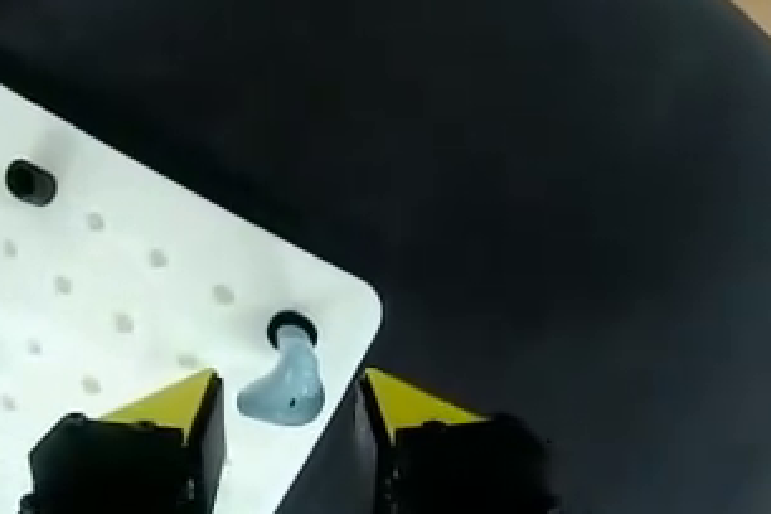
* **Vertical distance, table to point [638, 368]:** 0 millimetres
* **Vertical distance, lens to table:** 144 millimetres
